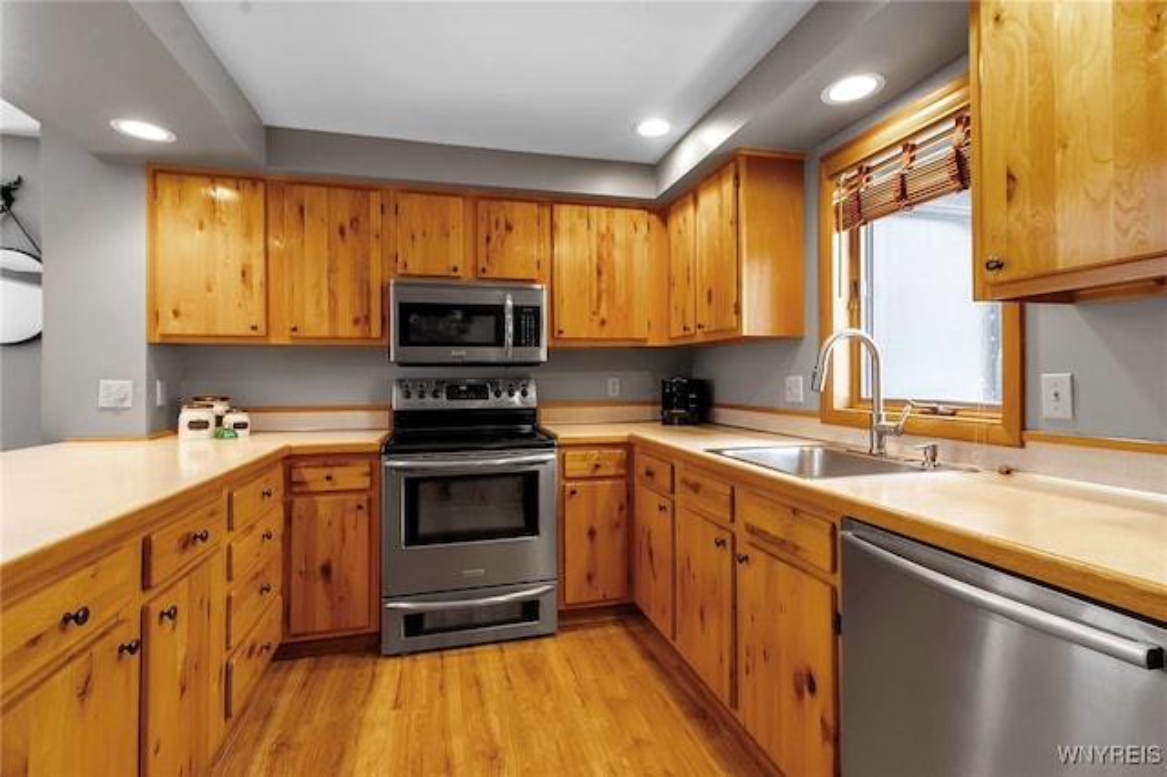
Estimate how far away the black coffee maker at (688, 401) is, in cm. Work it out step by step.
Edge pixels: (660, 401), (711, 401)
Physical size: about 28.5 cm
Size in the image = 711 - 660 = 51 px
Focal length: about 550 px
Depth = focal length * physical size / size in the image = 550 * 28.5 / 51 = 307.4 cm
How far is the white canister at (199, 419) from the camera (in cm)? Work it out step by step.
Edge pixels: (177, 422), (216, 422)
Physical size: about 17.7 cm
Size in the image = 216 - 177 = 39 px
Depth = focal length * physical size / size in the image = 550 * 17.7 / 39 = 249.6 cm
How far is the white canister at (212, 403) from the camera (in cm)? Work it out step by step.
Edge pixels: (191, 403), (230, 403)
Physical size: about 19.2 cm
Size in the image = 230 - 191 = 39 px
Depth = focal length * physical size / size in the image = 550 * 19.2 / 39 = 270.8 cm
